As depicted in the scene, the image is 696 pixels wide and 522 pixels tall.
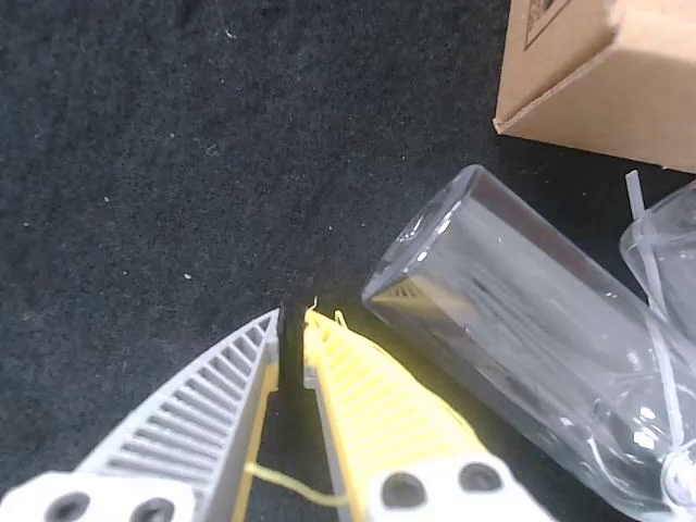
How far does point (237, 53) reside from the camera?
137 mm

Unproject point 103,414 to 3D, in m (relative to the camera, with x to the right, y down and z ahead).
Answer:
(-0.060, 0.042, 0.130)

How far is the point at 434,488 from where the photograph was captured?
0.074 m

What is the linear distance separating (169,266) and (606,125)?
0.118m

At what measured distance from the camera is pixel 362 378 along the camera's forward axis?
103mm

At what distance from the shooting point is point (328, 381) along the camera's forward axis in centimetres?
10.6

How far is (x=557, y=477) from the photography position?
134 millimetres

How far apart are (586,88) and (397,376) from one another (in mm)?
72

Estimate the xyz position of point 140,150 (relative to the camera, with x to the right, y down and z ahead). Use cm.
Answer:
(-5.2, -2.8, 13.3)

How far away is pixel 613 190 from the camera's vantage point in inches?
5.65

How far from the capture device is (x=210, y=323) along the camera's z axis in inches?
5.23

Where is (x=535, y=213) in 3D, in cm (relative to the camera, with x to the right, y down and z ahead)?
(5.7, -1.2, 14.0)

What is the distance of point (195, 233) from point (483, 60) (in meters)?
0.095

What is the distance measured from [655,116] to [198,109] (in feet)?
0.370

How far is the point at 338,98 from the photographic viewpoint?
139 millimetres

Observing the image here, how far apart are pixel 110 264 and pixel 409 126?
0.090m

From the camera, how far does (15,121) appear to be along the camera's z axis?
5.16 inches

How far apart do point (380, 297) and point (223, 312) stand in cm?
4.2
